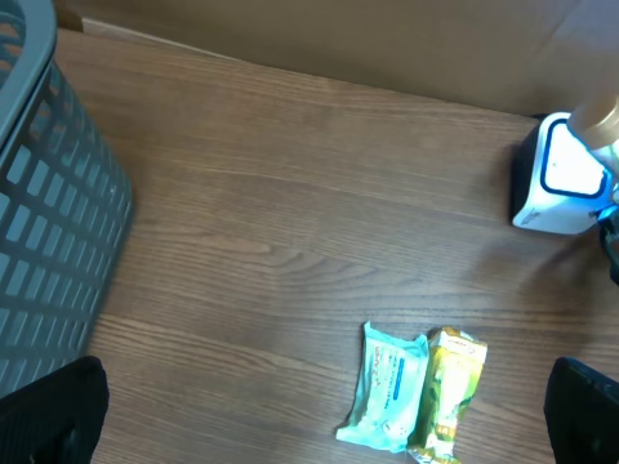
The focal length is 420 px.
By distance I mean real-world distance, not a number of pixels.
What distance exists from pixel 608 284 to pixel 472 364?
0.216 meters

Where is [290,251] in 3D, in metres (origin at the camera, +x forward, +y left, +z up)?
(0.514, 0.023, -0.025)

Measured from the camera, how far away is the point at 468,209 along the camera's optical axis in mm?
527

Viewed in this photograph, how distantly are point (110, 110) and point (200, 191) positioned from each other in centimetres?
18.2

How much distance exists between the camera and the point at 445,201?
530mm

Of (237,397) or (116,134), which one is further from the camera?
(116,134)

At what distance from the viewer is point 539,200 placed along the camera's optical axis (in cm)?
46.5

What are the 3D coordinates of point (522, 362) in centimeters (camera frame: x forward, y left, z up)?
(46.9, -24.4, -15.0)

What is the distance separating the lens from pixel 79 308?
16.71 inches

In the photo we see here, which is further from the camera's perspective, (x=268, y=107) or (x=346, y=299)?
(x=268, y=107)

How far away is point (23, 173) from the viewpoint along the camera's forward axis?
0.979 ft

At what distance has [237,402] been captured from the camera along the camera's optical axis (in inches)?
18.23

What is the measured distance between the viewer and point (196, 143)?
1.843 feet

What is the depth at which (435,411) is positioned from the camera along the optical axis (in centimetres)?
41.0

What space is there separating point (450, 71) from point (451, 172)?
0.130 m

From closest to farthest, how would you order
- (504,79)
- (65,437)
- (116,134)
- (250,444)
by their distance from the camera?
(65,437)
(250,444)
(504,79)
(116,134)

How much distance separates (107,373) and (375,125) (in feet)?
1.472

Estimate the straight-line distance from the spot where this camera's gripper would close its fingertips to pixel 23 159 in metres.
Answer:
0.299

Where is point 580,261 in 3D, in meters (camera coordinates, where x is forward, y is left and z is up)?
(0.503, -0.334, -0.036)

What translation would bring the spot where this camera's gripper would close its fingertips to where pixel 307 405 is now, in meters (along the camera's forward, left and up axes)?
(0.366, 0.003, -0.157)

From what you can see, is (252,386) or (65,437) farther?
(252,386)

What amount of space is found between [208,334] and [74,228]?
18.7 cm

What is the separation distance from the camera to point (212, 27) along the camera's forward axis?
1.926 ft

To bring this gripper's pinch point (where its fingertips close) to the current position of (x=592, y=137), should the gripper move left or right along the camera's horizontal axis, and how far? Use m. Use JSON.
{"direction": "right", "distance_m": 0.230}

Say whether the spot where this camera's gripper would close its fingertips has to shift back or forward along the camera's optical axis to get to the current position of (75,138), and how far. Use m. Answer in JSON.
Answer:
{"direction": "forward", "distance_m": 0.260}

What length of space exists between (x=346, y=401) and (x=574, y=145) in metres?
0.384

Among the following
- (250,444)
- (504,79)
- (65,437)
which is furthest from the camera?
(504,79)
